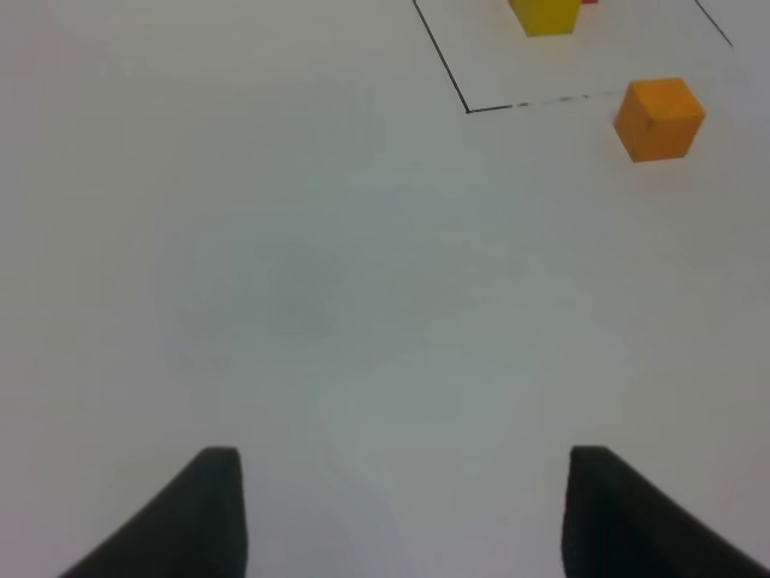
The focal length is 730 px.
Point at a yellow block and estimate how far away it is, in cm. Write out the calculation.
Location: (549, 21)
Opposite edges: (517, 18), (576, 18)
Size in the image = 576 - 517 = 59 px
Real size ≈ 4.9 cm
Distance = focal length * real size / size in the image = 730 * 4.9 / 59 = 60.6 cm
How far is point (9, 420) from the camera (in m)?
0.379
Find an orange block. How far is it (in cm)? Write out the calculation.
Location: (662, 114)
Opposite edges: (616, 123), (703, 116)
Size in the image = sqrt((703 - 616)^2 + (123 - 116)^2) = 87 px
Real size ≈ 6.1 cm
Distance = focal length * real size / size in the image = 730 * 6.1 / 87 = 51.2 cm
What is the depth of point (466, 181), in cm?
50.8
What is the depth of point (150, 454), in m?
0.372
